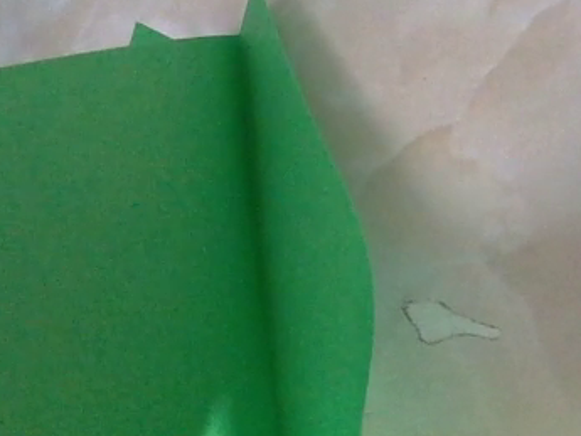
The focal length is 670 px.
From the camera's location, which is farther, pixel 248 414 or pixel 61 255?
pixel 248 414

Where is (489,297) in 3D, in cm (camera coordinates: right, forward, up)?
(3.0, 9.7, -1.2)

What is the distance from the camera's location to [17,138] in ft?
0.304

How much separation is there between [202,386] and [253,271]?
0.075 feet

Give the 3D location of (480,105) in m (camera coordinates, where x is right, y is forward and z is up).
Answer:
(0.029, 0.100, 0.017)

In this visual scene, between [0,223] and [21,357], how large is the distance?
0.70 inches

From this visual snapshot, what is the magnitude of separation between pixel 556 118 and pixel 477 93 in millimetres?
13

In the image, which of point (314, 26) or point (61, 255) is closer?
point (61, 255)

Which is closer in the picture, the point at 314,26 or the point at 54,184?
the point at 54,184

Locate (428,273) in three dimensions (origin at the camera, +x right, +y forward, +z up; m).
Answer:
(0.022, 0.105, -0.009)

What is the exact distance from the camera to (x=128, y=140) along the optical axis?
105 mm

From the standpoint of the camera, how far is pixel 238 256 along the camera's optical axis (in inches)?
4.69

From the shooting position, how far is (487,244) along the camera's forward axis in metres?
0.098

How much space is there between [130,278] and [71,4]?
105 mm

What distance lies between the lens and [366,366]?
10.6 cm

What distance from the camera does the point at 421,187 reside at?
0.106 metres

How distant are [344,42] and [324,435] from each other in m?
0.069

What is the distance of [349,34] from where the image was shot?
0.118 meters

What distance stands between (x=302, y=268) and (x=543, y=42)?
0.053m

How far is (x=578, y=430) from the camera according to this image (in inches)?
3.42

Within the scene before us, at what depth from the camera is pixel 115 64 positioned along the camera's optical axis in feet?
0.346
